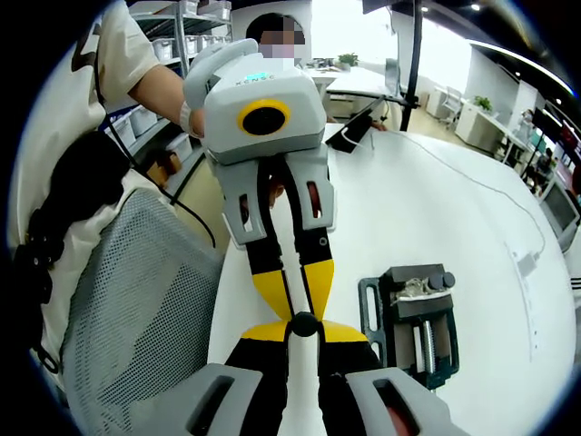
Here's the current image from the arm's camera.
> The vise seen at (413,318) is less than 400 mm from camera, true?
yes
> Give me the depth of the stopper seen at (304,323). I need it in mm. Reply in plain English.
The range from the camera to the stopper seen at (304,323) is 119 mm.
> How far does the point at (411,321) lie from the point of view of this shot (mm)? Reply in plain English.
Measured from the camera, the point at (411,321) is 170 mm away.
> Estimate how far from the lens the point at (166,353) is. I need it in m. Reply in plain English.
The point at (166,353) sits 0.158 m from the camera.
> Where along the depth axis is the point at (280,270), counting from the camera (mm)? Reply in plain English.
Relative to the camera, the point at (280,270) sits at a depth of 125 mm.
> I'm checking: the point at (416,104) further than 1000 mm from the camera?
no
